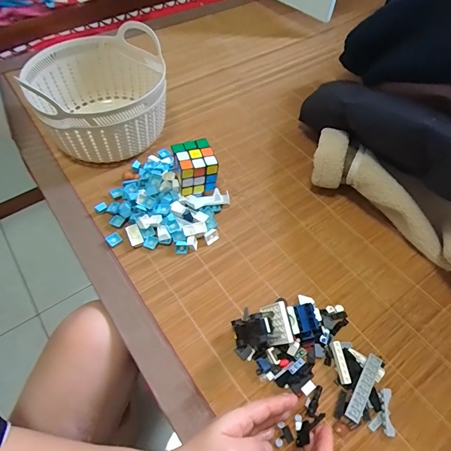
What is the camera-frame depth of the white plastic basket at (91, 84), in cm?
59.5
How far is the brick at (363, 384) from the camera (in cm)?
39.2
